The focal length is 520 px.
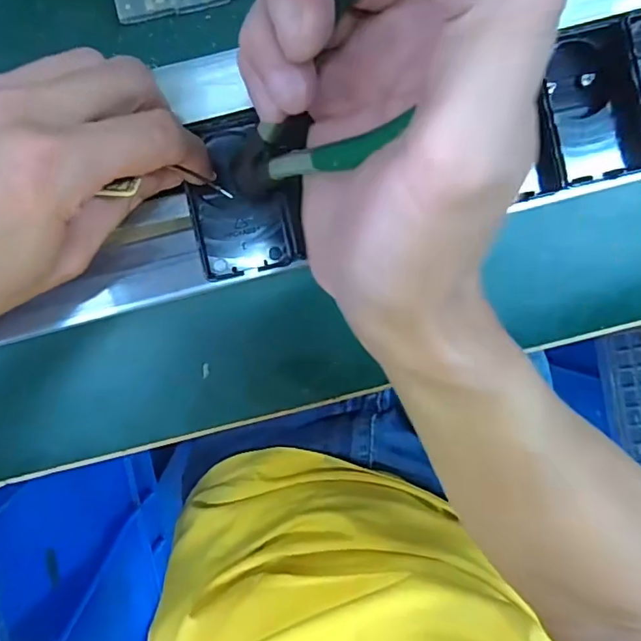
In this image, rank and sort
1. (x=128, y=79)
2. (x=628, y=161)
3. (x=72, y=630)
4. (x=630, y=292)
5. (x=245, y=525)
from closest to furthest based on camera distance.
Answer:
(x=128, y=79) → (x=628, y=161) → (x=630, y=292) → (x=245, y=525) → (x=72, y=630)

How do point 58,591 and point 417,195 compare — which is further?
point 58,591

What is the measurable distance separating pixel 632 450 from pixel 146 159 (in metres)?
0.772

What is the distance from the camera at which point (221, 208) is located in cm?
24.2

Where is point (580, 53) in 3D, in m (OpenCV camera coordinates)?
(0.127, -0.133, 0.250)

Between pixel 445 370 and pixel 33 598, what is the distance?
419 mm

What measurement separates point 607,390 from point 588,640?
520 mm

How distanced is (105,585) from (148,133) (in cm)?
51.1

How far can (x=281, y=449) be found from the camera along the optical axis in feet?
1.466

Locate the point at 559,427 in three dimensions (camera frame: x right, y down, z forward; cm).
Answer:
(10.2, 4.3, 24.3)

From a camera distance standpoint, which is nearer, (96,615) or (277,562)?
(277,562)

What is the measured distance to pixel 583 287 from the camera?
327 mm

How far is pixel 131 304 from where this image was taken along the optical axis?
0.866 feet

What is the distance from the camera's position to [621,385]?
0.737 meters

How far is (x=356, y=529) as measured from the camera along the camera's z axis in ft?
1.299

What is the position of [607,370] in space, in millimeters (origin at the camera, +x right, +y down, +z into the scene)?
(372, 57, 732)

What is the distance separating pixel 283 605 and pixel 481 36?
352 millimetres

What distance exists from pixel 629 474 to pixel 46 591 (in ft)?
1.442

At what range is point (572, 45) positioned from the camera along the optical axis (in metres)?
0.251

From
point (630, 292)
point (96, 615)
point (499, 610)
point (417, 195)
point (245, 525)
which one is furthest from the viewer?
point (96, 615)

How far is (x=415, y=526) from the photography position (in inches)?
15.47

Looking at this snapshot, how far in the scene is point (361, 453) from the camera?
44.1 cm

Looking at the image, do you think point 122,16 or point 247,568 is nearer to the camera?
point 122,16
